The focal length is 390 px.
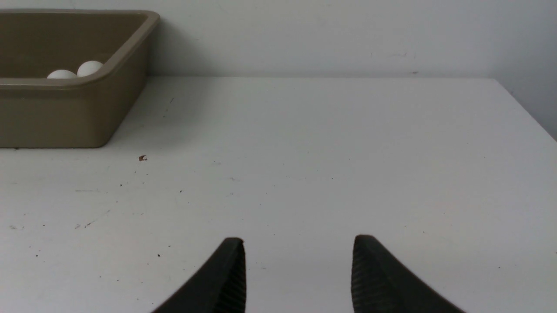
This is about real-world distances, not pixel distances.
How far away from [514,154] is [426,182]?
0.390ft

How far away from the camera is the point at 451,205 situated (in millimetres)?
363

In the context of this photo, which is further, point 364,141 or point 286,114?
point 286,114

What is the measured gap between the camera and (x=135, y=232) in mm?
334

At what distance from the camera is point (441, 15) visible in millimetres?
542

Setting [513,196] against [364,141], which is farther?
[364,141]

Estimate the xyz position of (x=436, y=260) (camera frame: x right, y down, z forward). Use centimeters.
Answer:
(11.8, 7.6, 31.3)

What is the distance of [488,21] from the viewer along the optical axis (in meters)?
0.546

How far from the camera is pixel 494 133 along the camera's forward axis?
1.525ft

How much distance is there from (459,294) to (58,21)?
557mm

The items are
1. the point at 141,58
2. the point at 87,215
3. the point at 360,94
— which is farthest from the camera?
the point at 360,94

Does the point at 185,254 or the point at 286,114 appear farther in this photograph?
the point at 286,114

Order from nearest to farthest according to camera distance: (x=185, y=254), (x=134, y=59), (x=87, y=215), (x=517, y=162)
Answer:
(x=185, y=254) → (x=87, y=215) → (x=517, y=162) → (x=134, y=59)

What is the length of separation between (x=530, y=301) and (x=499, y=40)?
1.347 feet

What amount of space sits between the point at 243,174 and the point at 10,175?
0.756 ft

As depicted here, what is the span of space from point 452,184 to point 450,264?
10.4cm

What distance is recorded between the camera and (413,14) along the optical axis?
543 mm

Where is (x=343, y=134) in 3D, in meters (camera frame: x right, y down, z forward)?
(0.065, -0.033, 0.459)

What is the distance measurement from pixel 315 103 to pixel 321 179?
160 mm

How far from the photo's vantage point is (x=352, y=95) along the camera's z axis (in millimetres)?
538

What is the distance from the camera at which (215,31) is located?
556 millimetres

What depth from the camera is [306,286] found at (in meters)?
0.292

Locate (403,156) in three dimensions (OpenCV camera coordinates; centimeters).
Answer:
(12.6, -0.8, 42.6)
